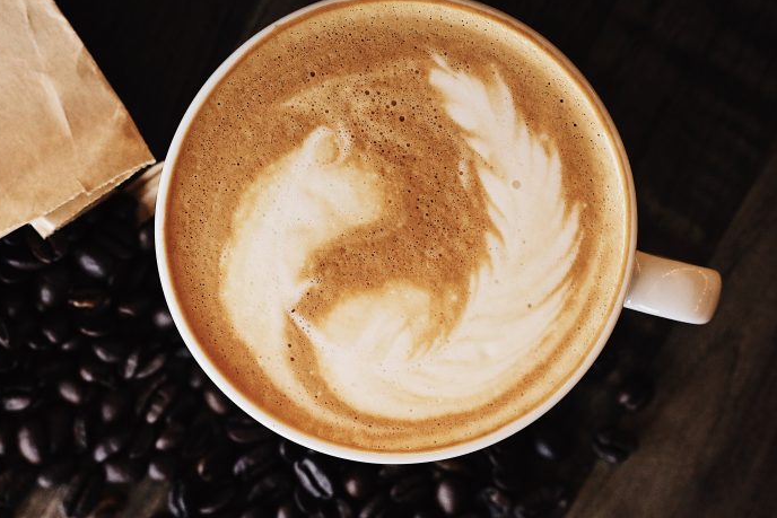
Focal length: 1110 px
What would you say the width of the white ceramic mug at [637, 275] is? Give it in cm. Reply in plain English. Around 9.8 centimetres, I'd say.
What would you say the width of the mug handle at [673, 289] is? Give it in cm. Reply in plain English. Around 1.2 centimetres, I'd say.
